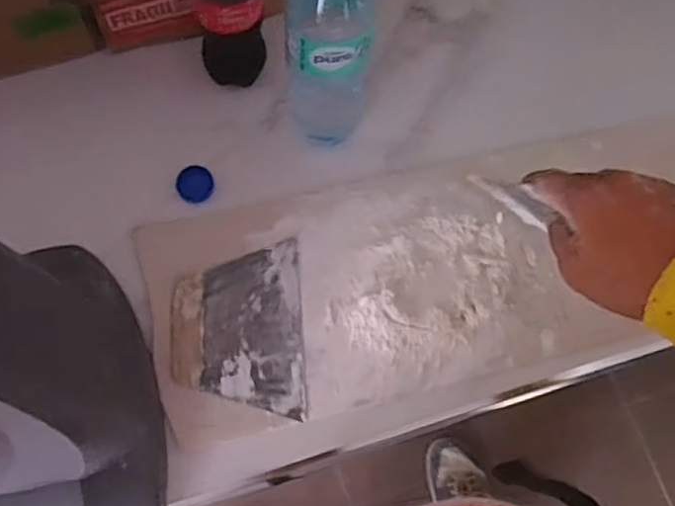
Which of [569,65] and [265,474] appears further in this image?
[569,65]

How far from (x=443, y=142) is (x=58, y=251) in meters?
0.35

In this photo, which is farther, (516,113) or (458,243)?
(516,113)

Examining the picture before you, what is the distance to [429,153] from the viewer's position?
595mm

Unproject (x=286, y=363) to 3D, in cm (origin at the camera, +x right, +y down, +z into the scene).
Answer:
(-4.1, 8.7, 52.9)

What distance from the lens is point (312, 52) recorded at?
0.44 m

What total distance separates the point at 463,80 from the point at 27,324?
450 mm

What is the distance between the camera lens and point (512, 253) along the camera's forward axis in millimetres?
552

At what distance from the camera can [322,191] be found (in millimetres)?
579

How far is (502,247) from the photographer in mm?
542

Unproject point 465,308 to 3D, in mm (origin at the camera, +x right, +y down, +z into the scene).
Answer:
(101, 44, 528)

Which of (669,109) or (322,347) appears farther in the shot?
(669,109)

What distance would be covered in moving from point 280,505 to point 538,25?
110.4cm

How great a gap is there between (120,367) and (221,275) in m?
0.12

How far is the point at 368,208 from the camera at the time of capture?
0.57 metres

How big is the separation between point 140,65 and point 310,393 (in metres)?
0.37

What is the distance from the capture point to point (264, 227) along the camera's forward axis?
0.56 metres

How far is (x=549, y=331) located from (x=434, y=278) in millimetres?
109

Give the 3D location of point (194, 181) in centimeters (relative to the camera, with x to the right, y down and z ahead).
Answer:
(-12.4, -6.2, 56.8)

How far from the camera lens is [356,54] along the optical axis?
0.45 m

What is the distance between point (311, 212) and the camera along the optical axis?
570 millimetres
